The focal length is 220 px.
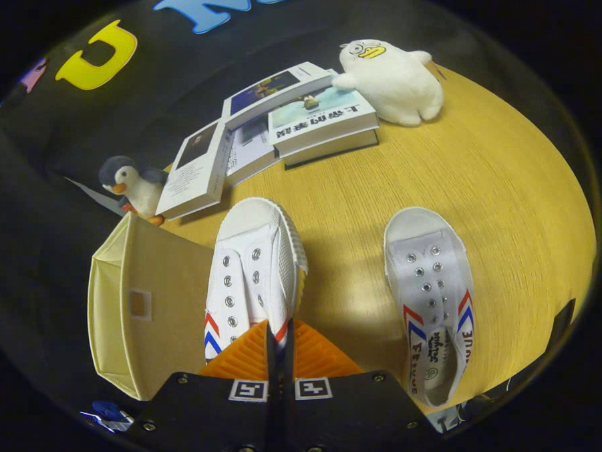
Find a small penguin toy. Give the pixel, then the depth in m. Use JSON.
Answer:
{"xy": [134, 184], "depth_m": 0.402}

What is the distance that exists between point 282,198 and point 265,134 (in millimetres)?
174

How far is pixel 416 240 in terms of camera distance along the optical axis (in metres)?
0.19

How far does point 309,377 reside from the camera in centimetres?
7.3

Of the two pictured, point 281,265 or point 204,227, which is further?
point 204,227

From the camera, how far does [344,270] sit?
26.5cm

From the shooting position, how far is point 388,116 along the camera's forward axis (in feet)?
0.97

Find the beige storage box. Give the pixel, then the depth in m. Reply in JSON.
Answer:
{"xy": [149, 308], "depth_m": 0.189}

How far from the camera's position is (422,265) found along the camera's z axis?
0.593 feet

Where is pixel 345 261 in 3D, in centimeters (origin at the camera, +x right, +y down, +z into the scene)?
(5.7, 5.0, 26.9)

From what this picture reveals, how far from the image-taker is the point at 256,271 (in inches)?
5.58

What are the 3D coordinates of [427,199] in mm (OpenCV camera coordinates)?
(164, -41, 249)

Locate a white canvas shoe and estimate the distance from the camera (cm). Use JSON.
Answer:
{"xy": [254, 268], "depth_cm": 14.4}

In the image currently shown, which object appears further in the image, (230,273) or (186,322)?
(186,322)

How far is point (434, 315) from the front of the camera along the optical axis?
6.09 inches

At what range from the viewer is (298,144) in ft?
1.02

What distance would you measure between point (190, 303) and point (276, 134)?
31.4cm

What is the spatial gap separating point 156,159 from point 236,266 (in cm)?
83.9

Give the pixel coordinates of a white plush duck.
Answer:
(391, 81)

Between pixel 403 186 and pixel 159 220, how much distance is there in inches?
22.58

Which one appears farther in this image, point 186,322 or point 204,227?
point 204,227

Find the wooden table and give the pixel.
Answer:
[502,188]
